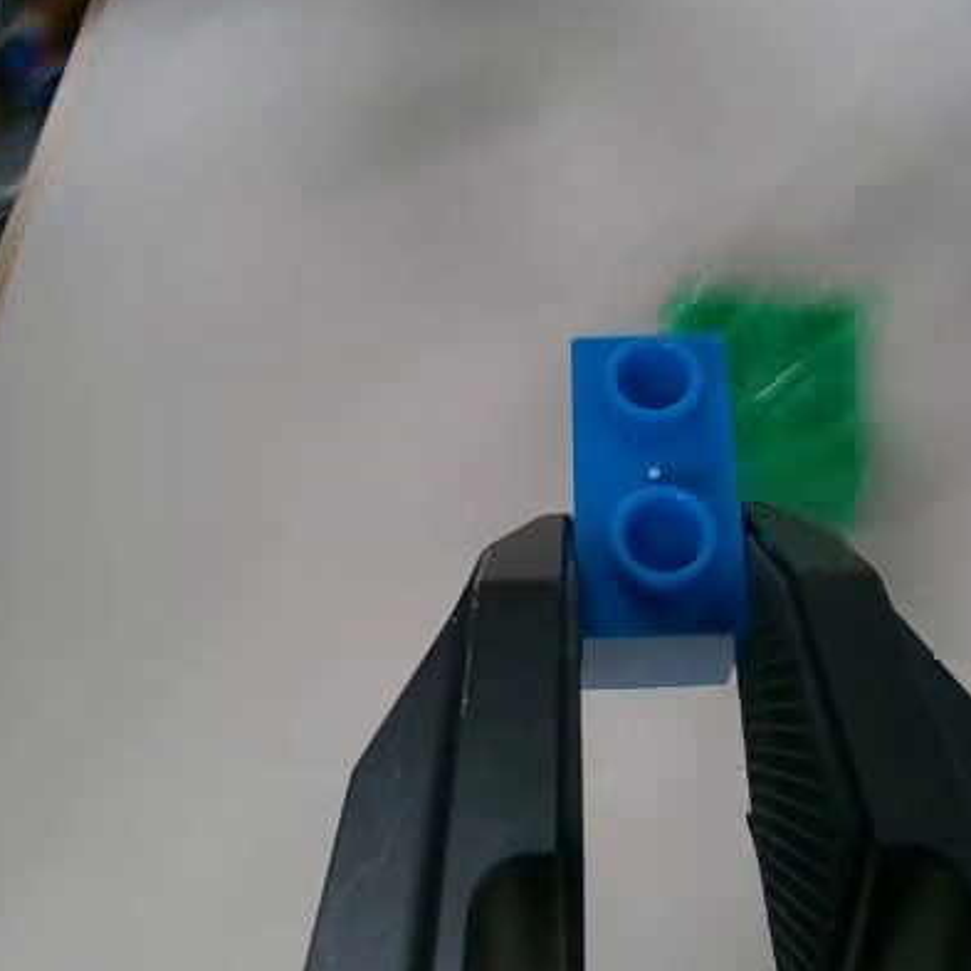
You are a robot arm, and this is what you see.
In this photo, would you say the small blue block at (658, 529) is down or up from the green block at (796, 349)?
down
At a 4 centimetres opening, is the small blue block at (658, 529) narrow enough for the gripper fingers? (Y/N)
Y
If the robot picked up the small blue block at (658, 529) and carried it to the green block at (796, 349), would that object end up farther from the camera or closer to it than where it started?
farther
